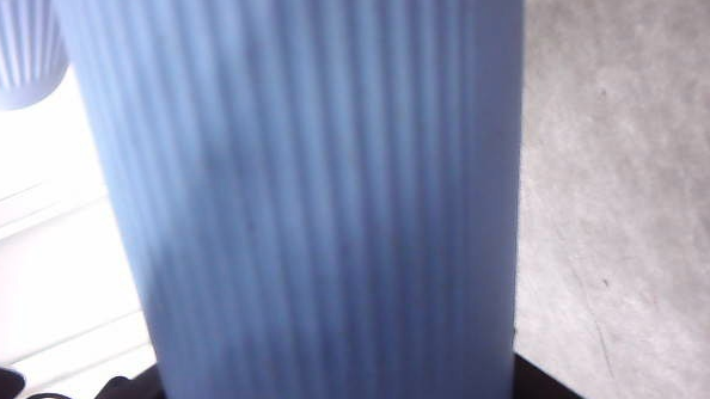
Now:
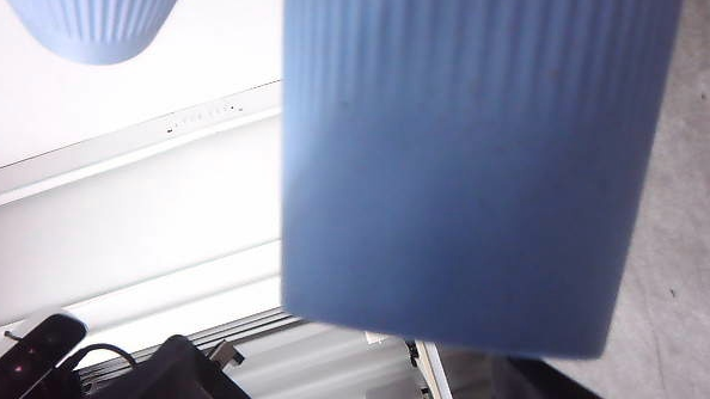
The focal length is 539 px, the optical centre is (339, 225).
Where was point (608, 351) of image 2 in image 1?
[560, 345]
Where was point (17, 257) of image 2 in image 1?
out of view
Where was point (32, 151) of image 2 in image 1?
out of view
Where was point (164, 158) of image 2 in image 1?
hidden
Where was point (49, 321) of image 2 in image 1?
out of view
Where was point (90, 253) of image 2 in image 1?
[52, 298]
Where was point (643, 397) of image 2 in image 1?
[596, 386]
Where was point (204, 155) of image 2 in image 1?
hidden
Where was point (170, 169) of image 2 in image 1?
hidden
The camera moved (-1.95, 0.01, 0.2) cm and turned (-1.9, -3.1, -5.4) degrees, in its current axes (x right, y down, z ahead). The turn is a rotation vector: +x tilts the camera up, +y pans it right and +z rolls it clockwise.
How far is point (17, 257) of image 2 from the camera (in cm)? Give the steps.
Same point in image 1: out of view, so can't triangulate
Depth ≈ 216.2 cm
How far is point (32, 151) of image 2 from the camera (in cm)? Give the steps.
Same point in image 1: out of view, so can't triangulate
Depth ≈ 211.0 cm
